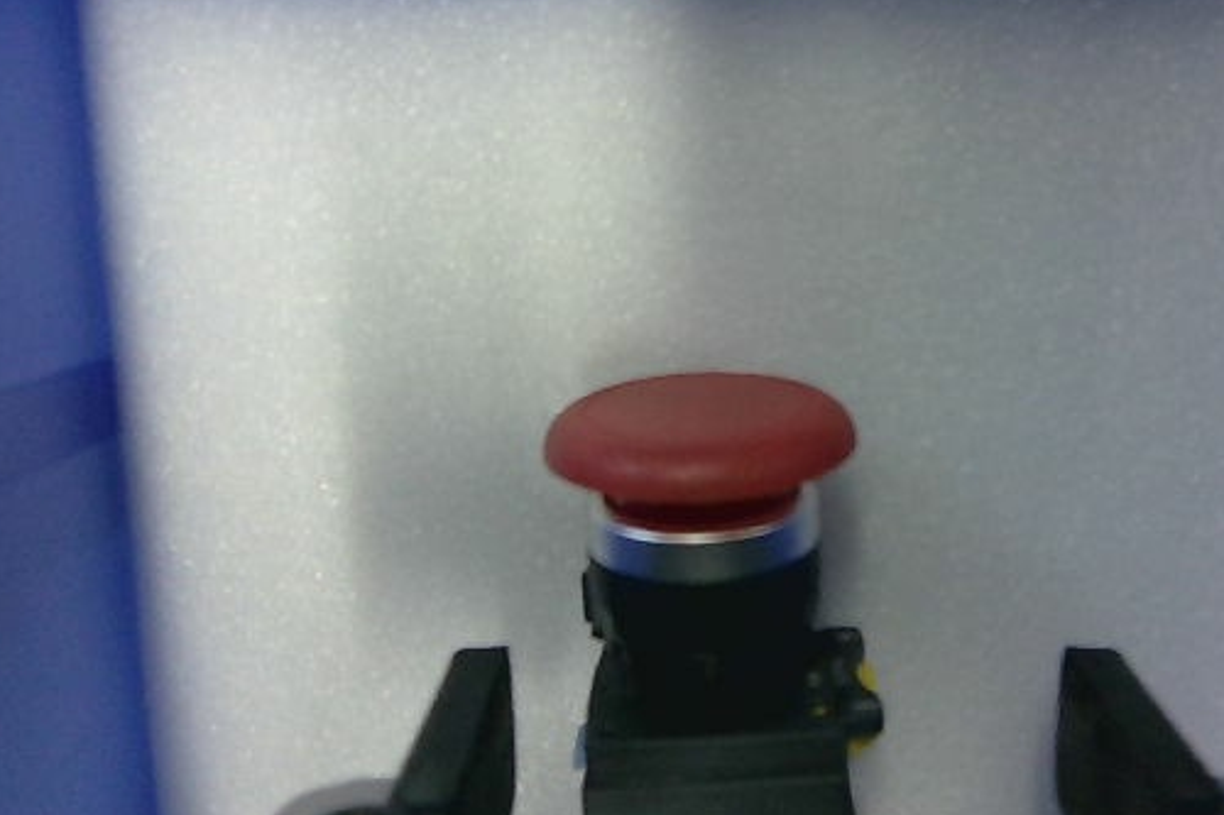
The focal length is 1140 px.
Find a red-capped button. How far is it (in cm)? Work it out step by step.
Location: (686, 449)
Endpoints: (547, 461), (855, 439)
Span in pixels = sqrt((855 - 547)^2 + (461 - 439)^2) = 309 px
Physical span: about 3.7 cm
Distance = focal length * physical span / span in pixels = 1140 * 3.7 / 309 = 13.7 cm
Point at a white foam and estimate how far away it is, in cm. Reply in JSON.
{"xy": [1007, 206], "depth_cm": 15.8}
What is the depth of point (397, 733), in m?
0.168
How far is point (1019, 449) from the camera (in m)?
0.161
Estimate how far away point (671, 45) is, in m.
0.157
